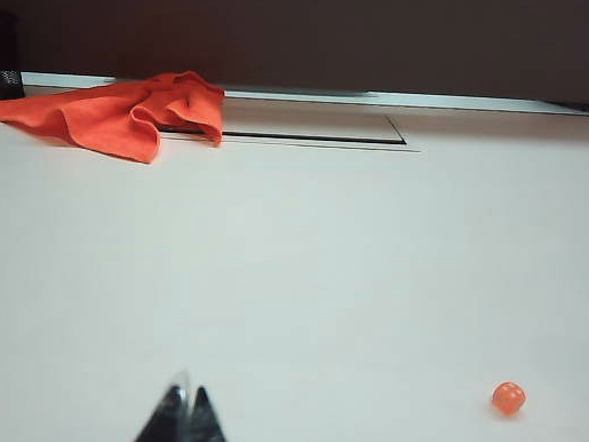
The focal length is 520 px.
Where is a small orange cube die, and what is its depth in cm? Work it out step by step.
Pixel: (509, 397)
Edges: (498, 409), (517, 386)
Size in the image = sqrt((517 - 498)**2 + (409 - 386)**2) = 30 px
Real size ~ 1.6 cm
Depth = focal length * real size / size in the image = 520 * 1.6 / 30 = 27.7 cm
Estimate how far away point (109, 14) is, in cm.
64.0
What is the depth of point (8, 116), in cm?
58.6
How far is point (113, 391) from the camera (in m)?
0.277
